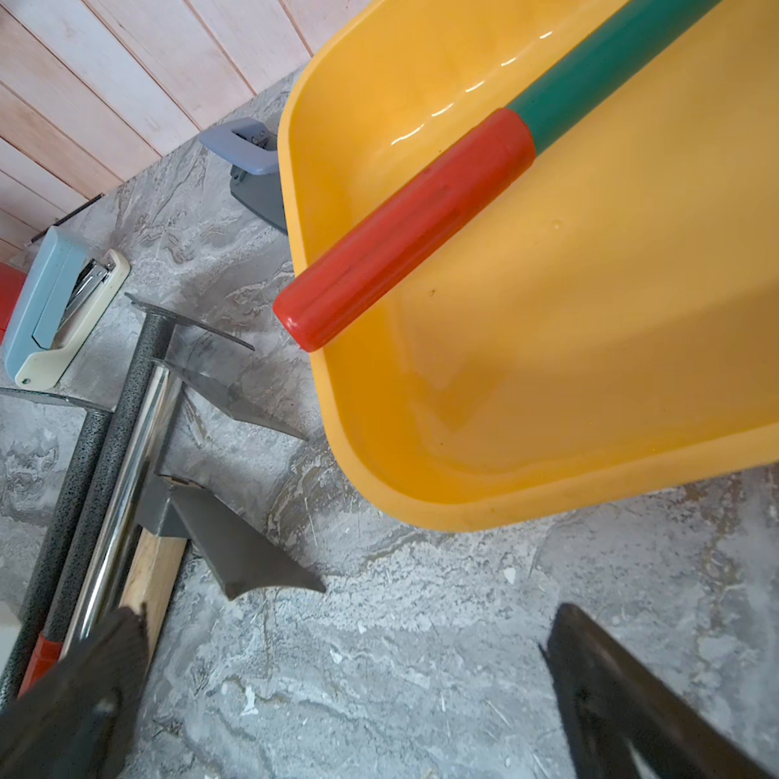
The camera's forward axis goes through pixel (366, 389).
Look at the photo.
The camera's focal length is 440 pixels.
Operator: Estimate where the green shaft is relative to the camera in 3D, returning x, y, z in centimetres with axes x forward, y left, z up.
Robot: 16.1, -11.0, 12.3
